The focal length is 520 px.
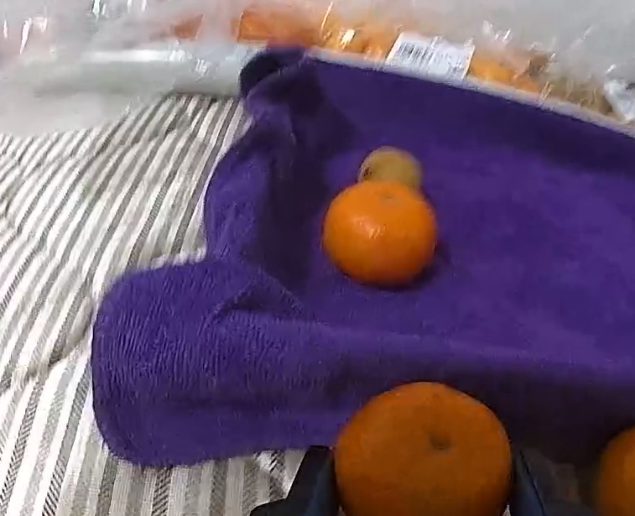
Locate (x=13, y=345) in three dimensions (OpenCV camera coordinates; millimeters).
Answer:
(-108, 25, 156)

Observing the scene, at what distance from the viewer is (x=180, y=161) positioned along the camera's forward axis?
0.824ft

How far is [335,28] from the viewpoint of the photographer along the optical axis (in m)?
0.367

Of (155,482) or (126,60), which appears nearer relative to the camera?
(155,482)

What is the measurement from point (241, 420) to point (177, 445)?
2.0 centimetres

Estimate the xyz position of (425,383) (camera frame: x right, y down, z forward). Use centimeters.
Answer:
(2.5, 2.9, 11.4)

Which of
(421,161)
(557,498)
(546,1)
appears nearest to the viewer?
(557,498)

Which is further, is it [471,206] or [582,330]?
[471,206]

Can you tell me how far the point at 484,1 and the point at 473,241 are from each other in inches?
10.54

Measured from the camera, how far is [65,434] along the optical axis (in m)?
0.134

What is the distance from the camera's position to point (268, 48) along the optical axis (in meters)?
0.237

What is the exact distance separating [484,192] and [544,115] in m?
0.082

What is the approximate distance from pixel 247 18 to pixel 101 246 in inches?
8.72

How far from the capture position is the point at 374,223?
174 mm

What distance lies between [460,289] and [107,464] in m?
0.138

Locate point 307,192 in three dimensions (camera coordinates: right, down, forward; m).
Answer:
(-0.005, -0.028, 0.221)

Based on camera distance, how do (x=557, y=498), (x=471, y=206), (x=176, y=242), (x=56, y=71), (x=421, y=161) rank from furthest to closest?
1. (x=56, y=71)
2. (x=421, y=161)
3. (x=471, y=206)
4. (x=176, y=242)
5. (x=557, y=498)

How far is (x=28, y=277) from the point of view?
0.597 feet

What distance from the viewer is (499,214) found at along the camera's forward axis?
0.236m

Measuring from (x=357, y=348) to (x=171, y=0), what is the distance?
0.230m

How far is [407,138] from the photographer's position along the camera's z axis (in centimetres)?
27.6

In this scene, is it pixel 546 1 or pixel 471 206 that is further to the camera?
pixel 546 1

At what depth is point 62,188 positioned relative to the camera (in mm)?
228
